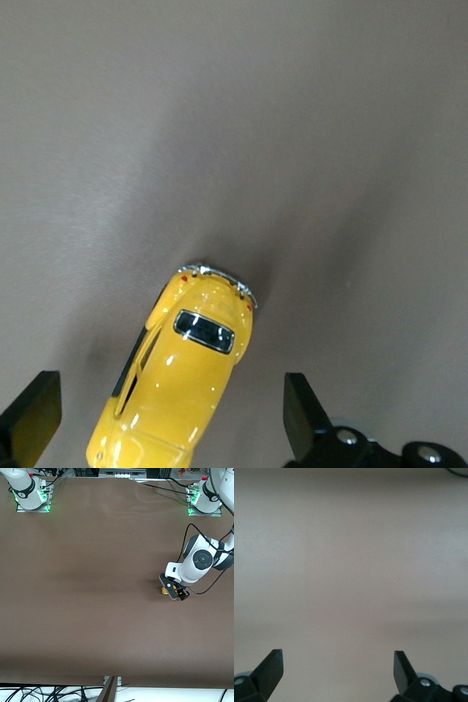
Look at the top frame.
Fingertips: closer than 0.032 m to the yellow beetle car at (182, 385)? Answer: yes
